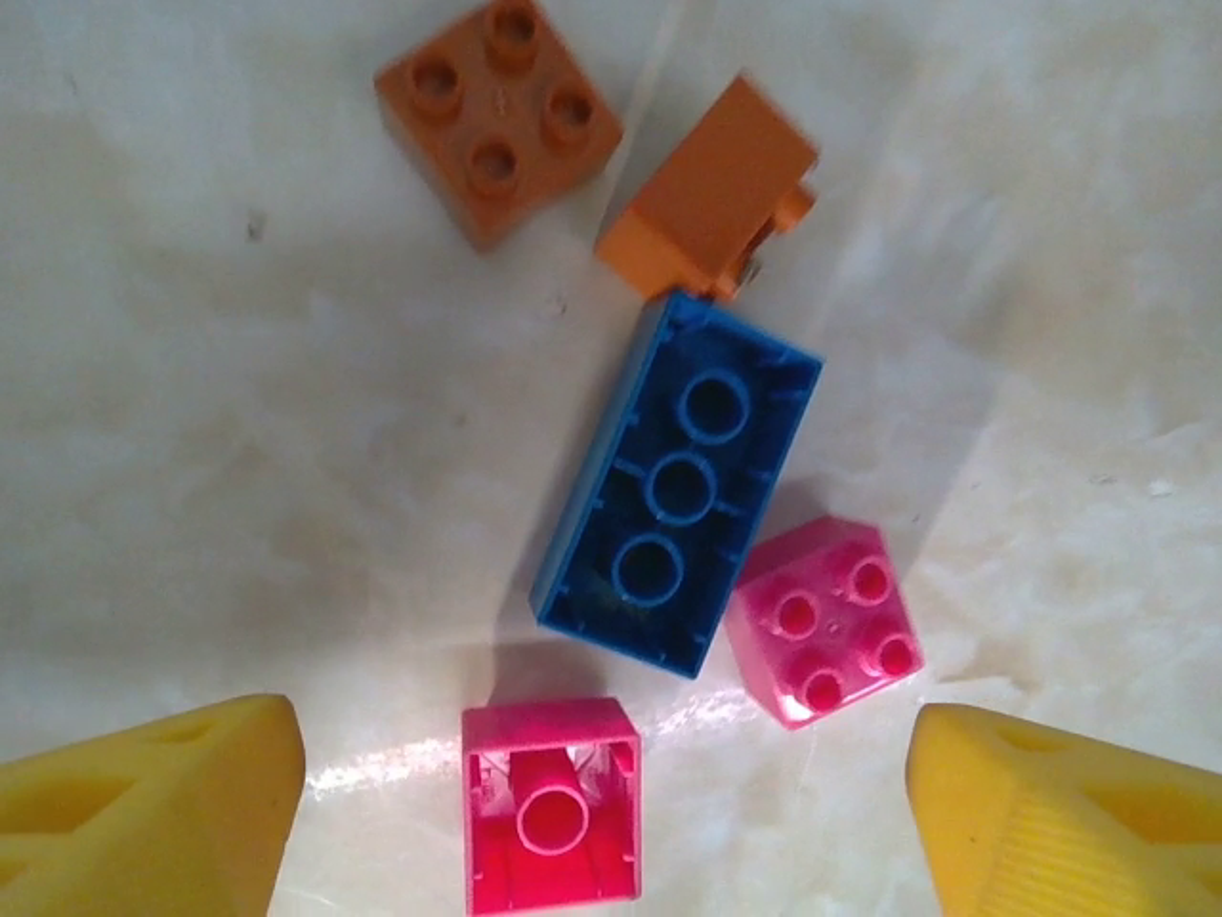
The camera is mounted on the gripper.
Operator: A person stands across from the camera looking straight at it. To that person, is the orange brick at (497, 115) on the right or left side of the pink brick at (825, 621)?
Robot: right
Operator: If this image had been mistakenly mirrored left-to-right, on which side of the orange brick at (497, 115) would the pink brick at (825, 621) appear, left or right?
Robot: left
